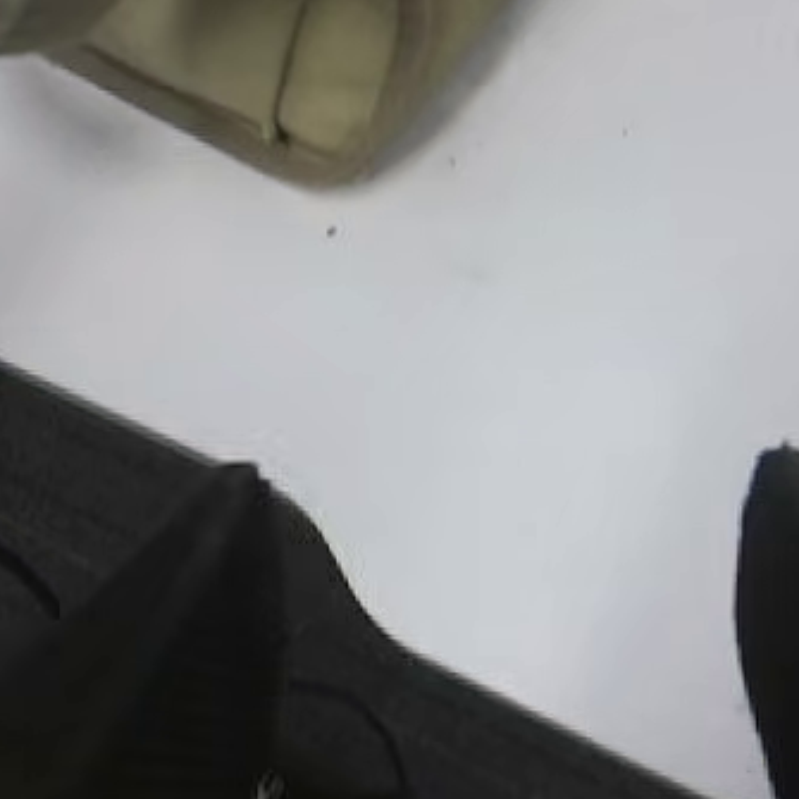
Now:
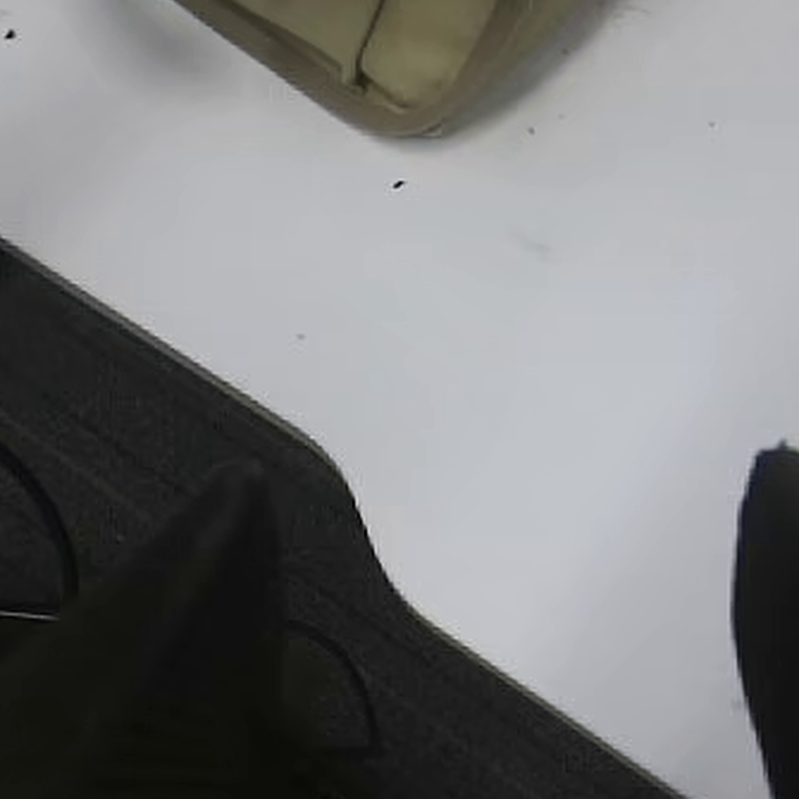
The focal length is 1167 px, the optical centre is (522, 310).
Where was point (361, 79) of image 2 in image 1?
[282, 136]
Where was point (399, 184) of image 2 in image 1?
[332, 232]
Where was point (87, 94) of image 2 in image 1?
[20, 186]
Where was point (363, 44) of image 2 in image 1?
[278, 100]
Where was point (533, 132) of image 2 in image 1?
[455, 161]
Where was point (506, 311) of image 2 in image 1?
[450, 336]
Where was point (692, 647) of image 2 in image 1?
[670, 634]
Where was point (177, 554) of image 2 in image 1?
on the gripper
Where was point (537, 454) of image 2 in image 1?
[497, 469]
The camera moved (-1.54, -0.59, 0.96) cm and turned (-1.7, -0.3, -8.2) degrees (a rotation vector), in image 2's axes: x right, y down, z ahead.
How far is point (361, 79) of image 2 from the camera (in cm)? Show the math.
Match in image 1: (282, 136)
Lens distortion: small
Corrected for the turn = (282, 136) rotated by (1.7, 0.3, 8.2) degrees = (317, 69)
Shift in x = 317 - 361 = -44 px
Pixels from centre = 317 - 522 = -205 px
Depth = (focal length * move right - pixels from centre * move ahead) / shift = (1167 * (-1.54) - (-205) * 0.96) / (-44) = (-1797.18 - (-196.8)) / (-44) = -1600.38 / (-44) = 36.4 cm
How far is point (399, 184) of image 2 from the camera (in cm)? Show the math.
Match in image 1: (332, 232)
Lens distortion: small
Corrected for the turn = (332, 232) rotated by (1.7, 0.3, 8.2) degrees = (353, 171)
Shift in x = 353 - 399 = -46 px
Pixels from centre = 353 - 522 = -169 px
Depth = (focal length * move right - pixels from centre * move ahead) / shift = (1167 * (-1.54) - (-169) * 0.96) / (-46) = (-1797.18 - (-162.24)) / (-46) = -1634.94 / (-46) = 35.5 cm
